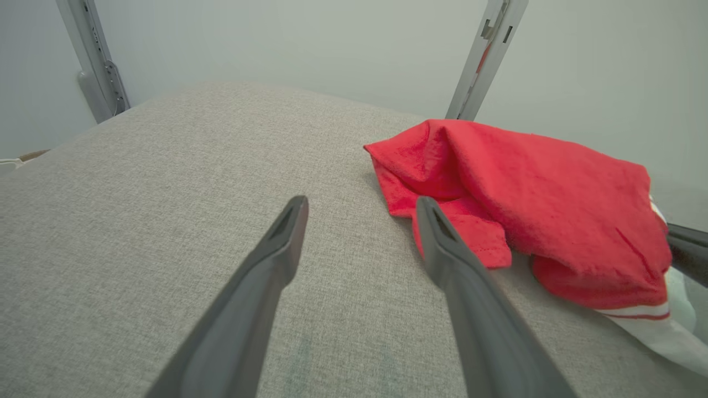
**Work out how far pixel column 414, row 270 is from the camera's viewpoint.**
Roughly 0.197 m from the viewpoint.

**Estimate the real-world distance between pixel column 594, row 376 and the garment @ column 525, row 193.**
I get 0.123 m.

**Straight-line distance, pixel column 158, row 326 to pixel column 71, row 116?**
That's roughly 0.798 m.

**Measure how much further back pixel column 71, row 116 is relative to pixel column 594, row 376.**
Something like 0.468 m.

**Is the garment @ column 525, row 193 in excess of 0.3 m from the lens? Write 1 for yes and 0 for no.**
0

**Could you tell me how far apart pixel column 259, row 142 and pixel column 337, row 127 really are?**
Roughly 0.100 m in a straight line.

**farther from camera: pixel column 158, row 326 than pixel column 337, row 127? Write 1 for yes and 0 for no.**
0

